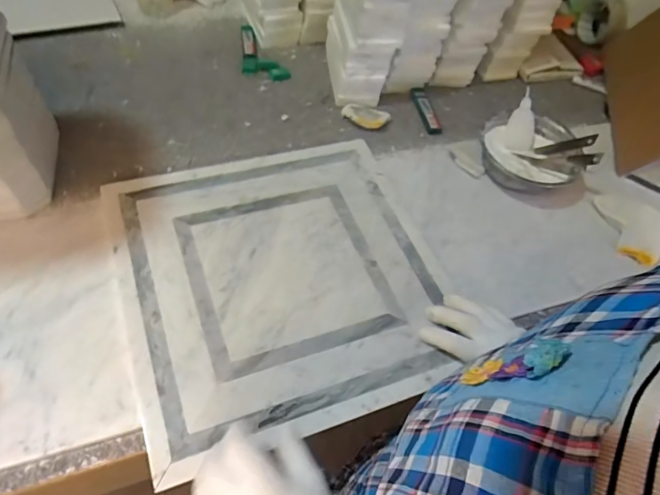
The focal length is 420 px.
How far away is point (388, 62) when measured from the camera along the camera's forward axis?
0.748 metres

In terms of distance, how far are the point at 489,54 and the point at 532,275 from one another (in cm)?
46.8

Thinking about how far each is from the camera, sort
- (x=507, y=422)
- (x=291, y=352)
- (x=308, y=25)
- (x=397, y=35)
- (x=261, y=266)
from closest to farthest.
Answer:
(x=507, y=422)
(x=291, y=352)
(x=261, y=266)
(x=397, y=35)
(x=308, y=25)

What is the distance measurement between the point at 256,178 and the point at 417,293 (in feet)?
0.932

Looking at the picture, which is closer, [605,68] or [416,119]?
[416,119]

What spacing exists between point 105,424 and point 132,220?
10.15 inches

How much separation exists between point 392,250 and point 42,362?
43.7cm

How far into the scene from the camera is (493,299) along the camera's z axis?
1.876ft

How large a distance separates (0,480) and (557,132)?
2.821 feet

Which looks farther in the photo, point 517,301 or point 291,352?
point 517,301

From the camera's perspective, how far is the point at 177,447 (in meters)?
0.396

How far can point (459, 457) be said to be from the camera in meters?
0.195

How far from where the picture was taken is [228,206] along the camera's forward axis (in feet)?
1.935

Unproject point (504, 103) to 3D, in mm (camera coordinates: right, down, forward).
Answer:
(330, -271, 847)

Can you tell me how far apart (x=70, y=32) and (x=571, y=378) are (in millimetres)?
957

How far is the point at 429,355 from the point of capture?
498 millimetres

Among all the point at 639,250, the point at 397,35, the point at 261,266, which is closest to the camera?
the point at 261,266

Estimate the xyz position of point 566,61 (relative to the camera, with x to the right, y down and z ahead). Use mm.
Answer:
(469, -368, 896)

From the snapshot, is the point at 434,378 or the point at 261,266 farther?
the point at 261,266

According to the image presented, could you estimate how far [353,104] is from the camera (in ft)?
2.614

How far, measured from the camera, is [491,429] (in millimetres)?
193

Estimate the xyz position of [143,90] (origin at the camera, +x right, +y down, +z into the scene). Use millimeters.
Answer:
(-325, -270, 739)

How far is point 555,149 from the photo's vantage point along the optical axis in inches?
28.19
